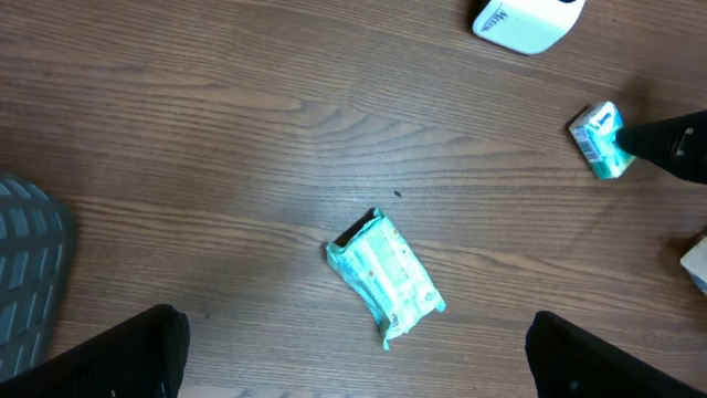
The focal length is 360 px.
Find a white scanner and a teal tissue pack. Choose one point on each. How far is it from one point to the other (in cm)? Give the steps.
White scanner: pixel (524, 25), depth ≈ 35.8 cm
Teal tissue pack: pixel (371, 258), depth ≈ 33.7 cm
Gap across the image ≈ 27.6 cm
Depth gap = 35.8 - 33.7 = 2.1 cm
Distance = √(gap across the image² + depth gap²) = √(27.6² + 2.1²) = 27.7 cm
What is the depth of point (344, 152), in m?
0.363
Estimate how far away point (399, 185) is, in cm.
37.4
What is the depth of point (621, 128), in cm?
39.6
